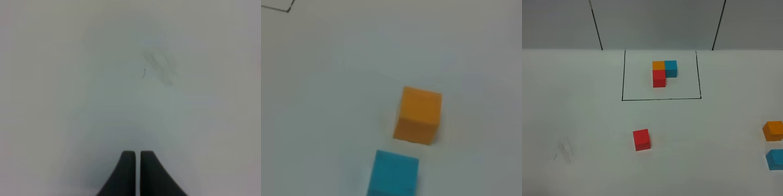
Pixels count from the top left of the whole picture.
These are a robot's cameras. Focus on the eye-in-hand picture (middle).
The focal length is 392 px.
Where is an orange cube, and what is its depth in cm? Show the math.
Pixel: (417, 115)
Edge pixels: (413, 142), (424, 90)
Apparent size = sqrt((424 - 413)**2 + (142 - 90)**2) = 53 px
True size ~ 5.5 cm
Distance = focal length * true size / apparent size = 392 * 5.5 / 53 = 40.7 cm
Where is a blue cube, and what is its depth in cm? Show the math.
Pixel: (392, 178)
Edge pixels: (371, 177), (415, 187)
Apparent size = sqrt((415 - 371)**2 + (187 - 177)**2) = 45 px
True size ~ 4.0 cm
Distance = focal length * true size / apparent size = 392 * 4.0 / 45 = 34.8 cm
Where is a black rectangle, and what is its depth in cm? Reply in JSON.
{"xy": [289, 8], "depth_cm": 51.3}
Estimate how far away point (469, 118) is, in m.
0.44
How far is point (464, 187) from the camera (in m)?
0.39
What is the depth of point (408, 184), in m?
0.35
